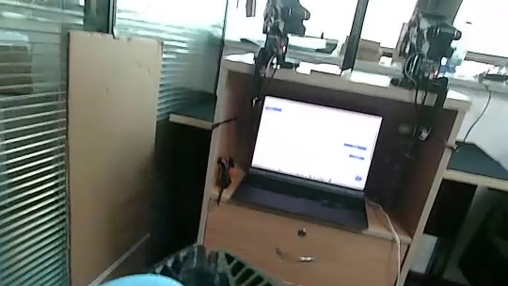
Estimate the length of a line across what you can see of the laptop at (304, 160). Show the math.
True size ≈ 41.6 cm
Edge pixels: (254, 150), (368, 173)
Apparent size = √((368 - 254)² + (173 - 150)²) = 116 px
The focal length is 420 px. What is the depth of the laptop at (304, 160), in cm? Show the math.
Depth = focal length × true size / apparent size = 420 × 41.6 / 116 = 150.6 cm
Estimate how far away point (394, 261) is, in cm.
128.1
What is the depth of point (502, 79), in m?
1.975
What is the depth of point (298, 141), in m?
1.509
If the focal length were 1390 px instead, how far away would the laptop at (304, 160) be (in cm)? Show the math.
Depth = focal length × true size / apparent size = 1390 × 41.6 / 116 = 498.5 cm
